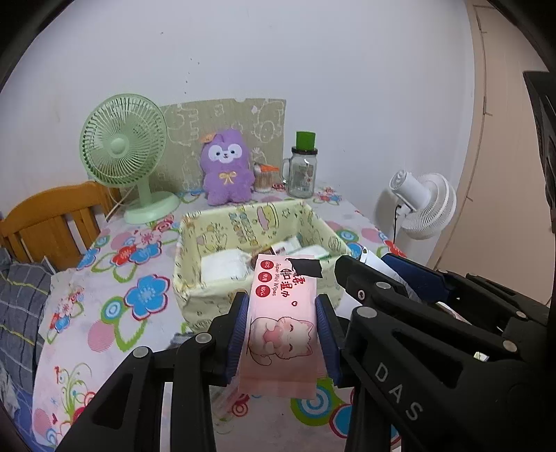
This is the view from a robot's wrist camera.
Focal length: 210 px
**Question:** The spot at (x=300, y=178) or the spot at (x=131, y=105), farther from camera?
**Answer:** Looks like the spot at (x=300, y=178).

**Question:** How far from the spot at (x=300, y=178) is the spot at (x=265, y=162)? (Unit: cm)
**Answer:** 15.7 cm

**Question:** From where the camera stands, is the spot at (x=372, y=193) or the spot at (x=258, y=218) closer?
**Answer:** The closer one is the spot at (x=258, y=218).

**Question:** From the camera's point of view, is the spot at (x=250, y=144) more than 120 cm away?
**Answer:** No.

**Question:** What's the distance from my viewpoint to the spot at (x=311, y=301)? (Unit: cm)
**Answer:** The depth is 11.7 cm.

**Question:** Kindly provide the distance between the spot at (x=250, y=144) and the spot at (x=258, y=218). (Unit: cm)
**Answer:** That's roughly 38.6 cm.

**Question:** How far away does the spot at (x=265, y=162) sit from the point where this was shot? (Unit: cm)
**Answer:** Its depth is about 64.9 cm.

